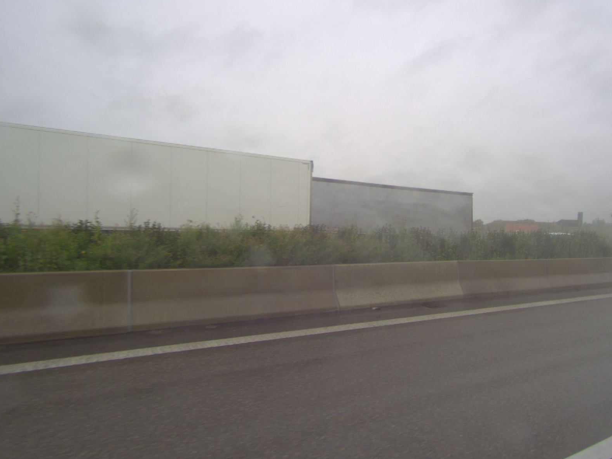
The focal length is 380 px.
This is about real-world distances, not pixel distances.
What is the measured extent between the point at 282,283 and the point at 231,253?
103 cm

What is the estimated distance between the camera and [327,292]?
718cm

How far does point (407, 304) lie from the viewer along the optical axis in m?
8.00

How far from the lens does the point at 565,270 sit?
11031 millimetres

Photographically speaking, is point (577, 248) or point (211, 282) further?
point (577, 248)

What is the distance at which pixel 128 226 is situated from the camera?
12.6m

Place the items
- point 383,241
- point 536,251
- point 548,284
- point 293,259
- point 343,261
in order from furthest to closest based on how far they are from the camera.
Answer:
1. point 536,251
2. point 548,284
3. point 383,241
4. point 343,261
5. point 293,259

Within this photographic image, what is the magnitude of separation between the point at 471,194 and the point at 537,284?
17.6m

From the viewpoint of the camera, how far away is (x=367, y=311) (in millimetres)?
7597

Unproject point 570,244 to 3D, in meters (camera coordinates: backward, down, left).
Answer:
(-11.89, 0.46, -8.46)

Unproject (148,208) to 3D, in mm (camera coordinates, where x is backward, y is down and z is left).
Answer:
(-12920, -662, 5216)

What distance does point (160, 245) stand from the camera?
6.46 meters

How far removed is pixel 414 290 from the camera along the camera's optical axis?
26.8ft

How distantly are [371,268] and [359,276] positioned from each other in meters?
0.31

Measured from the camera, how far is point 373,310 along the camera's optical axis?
25.3ft

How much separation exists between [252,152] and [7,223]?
7.67 meters

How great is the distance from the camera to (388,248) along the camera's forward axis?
28.2 feet

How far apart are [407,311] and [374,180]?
1428 centimetres

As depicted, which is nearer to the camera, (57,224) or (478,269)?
(478,269)

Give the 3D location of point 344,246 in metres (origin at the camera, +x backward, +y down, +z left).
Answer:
(-7.79, 0.34, -0.78)

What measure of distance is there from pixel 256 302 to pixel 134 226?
25.8ft

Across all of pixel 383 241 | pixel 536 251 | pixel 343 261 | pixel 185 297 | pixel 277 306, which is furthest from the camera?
pixel 536 251

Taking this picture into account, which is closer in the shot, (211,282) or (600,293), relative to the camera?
(211,282)
